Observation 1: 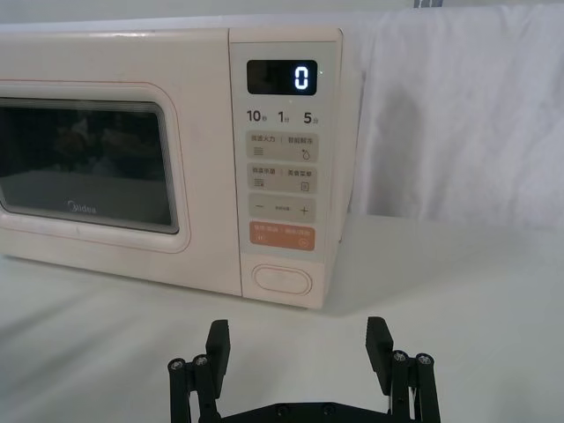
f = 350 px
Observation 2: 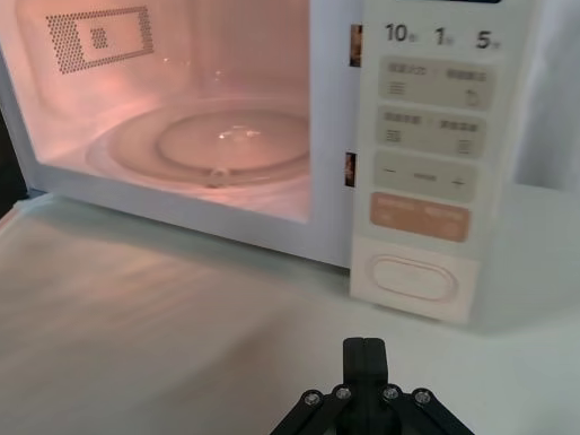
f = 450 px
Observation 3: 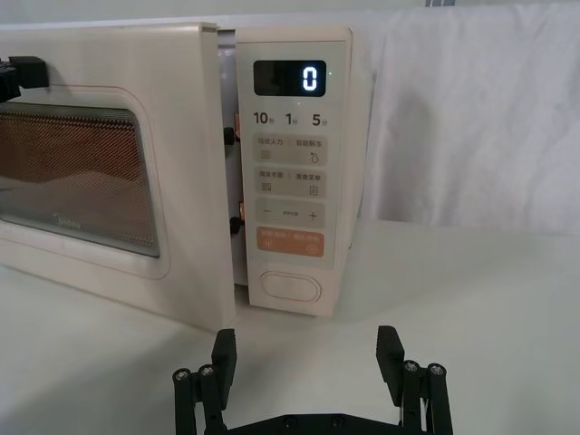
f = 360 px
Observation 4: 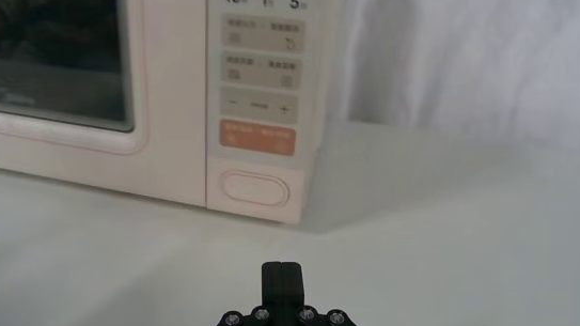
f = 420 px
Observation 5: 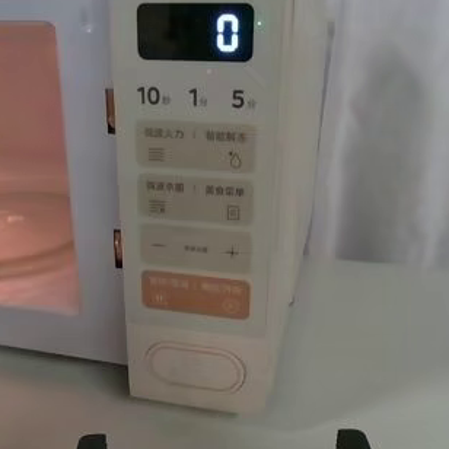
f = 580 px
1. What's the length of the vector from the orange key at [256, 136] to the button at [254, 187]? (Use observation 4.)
The vector from the orange key at [256, 136] to the button at [254, 187] has a length of 0.046 m.
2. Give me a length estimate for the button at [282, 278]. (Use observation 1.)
The longest side of the button at [282, 278] is approximately 0.057 m.
